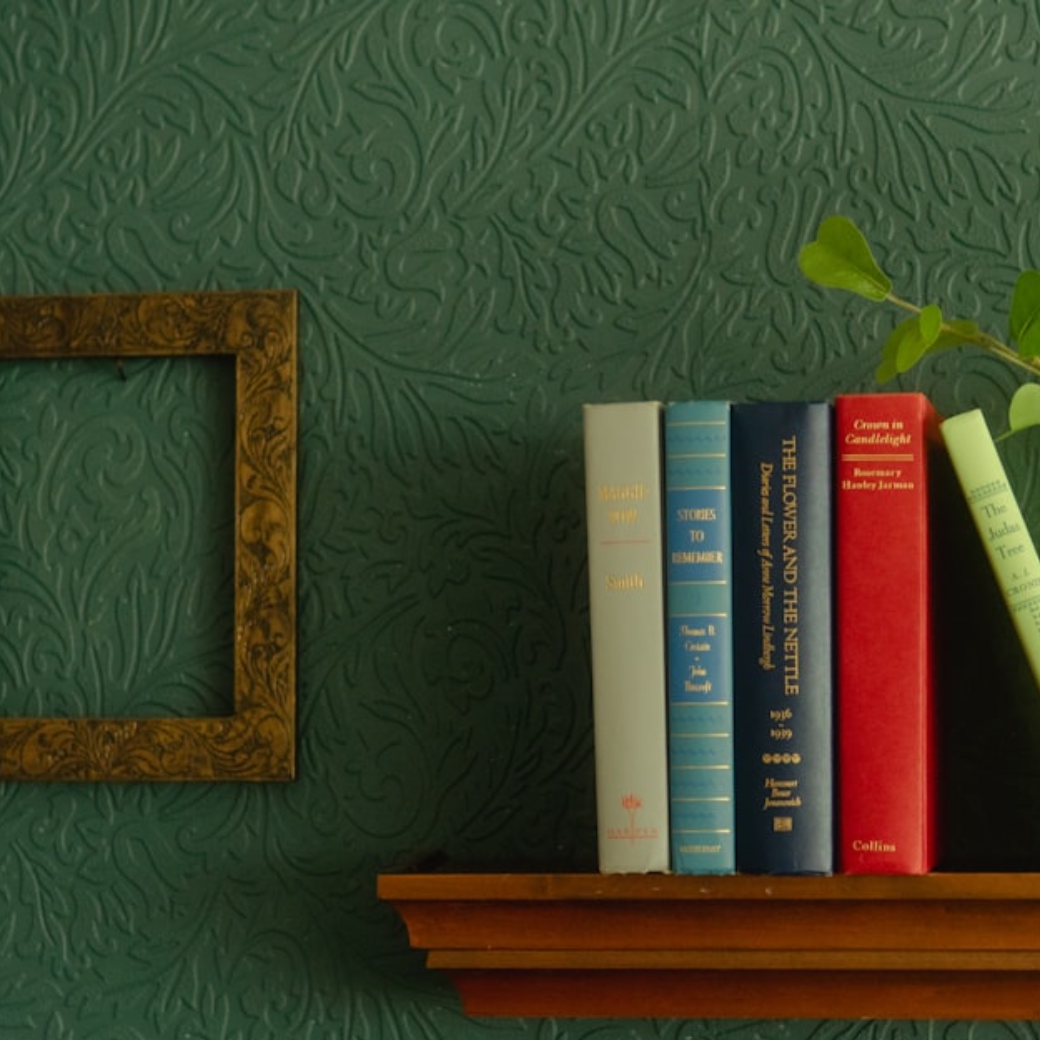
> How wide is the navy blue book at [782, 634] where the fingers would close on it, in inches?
1.8in
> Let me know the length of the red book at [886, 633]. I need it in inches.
8.7in
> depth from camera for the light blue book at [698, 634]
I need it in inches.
42.0in
